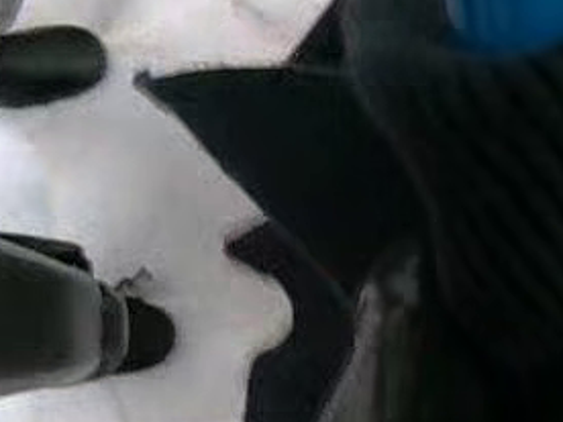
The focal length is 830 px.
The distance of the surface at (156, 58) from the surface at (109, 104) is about 6.4 cm.
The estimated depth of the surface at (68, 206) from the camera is 81.3 cm.
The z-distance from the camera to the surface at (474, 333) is 6.1 cm.
